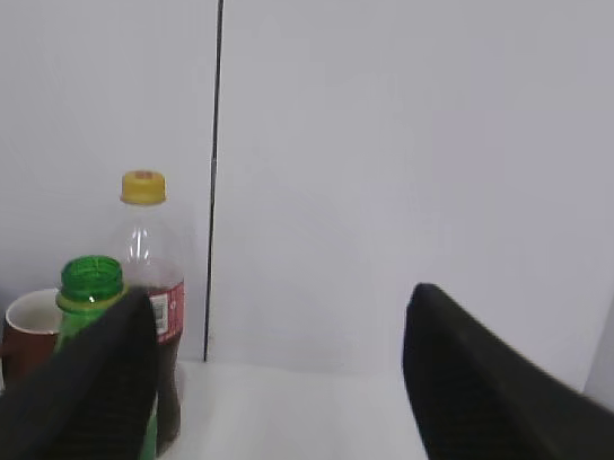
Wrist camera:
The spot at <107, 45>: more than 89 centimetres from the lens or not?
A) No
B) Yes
A)
